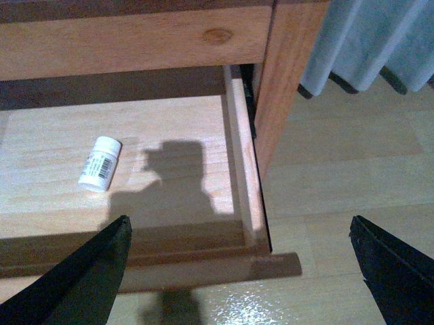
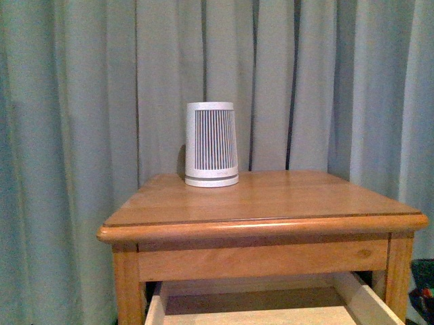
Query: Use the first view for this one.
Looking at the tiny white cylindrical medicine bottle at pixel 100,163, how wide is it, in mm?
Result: I'd say 30 mm.
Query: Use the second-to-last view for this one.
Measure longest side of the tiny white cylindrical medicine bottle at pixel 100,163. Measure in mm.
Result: 61 mm, roughly.
